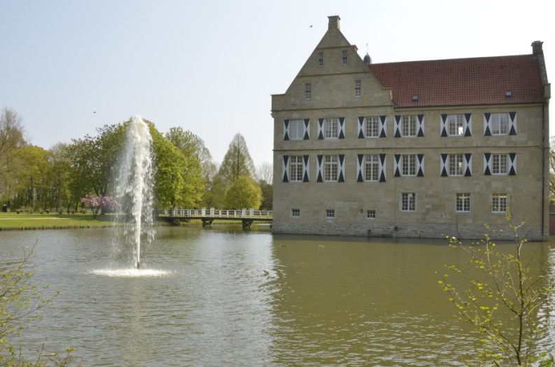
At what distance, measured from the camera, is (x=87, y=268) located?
58.0ft

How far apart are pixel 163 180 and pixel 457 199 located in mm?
26901

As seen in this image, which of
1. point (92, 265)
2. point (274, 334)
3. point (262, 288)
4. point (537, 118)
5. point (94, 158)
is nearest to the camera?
point (274, 334)

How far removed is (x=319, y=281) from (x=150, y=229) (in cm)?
3034

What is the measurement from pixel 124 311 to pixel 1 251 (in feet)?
42.0

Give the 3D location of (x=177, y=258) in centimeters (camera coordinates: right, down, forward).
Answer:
(-390, 294, 2119)

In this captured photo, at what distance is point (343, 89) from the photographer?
120 ft

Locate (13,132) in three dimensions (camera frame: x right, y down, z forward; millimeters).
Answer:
(-26540, -5142, 55051)

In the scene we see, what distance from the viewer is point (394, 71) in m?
38.2

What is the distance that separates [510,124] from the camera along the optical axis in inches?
1321

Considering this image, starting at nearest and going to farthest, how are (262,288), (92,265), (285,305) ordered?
(285,305)
(262,288)
(92,265)

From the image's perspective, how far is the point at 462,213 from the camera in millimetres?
34141

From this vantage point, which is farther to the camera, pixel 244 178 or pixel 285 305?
pixel 244 178

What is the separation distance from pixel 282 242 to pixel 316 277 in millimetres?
13662

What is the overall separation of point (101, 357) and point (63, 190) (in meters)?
61.2

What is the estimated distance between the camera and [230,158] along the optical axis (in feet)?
211

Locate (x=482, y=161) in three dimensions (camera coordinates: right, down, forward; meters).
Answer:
(12.74, -1.36, 33.78)

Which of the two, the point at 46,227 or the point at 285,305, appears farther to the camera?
the point at 46,227

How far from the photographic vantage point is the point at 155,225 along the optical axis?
48.8 meters

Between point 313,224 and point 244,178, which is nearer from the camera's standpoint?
point 313,224

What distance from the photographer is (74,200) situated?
62.2 metres

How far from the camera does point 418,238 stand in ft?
114

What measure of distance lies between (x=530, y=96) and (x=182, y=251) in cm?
2334
